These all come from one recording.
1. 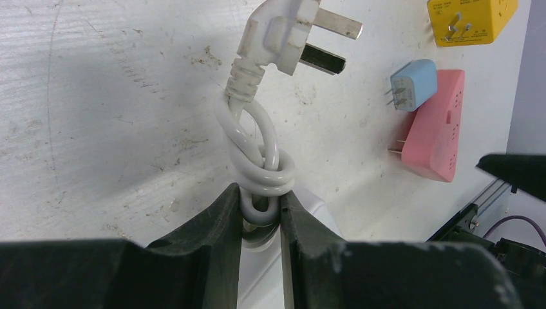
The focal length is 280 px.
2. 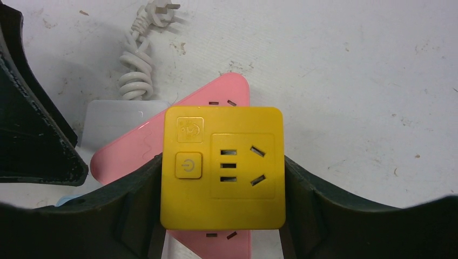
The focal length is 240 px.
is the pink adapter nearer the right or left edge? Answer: left
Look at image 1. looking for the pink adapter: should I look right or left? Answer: right
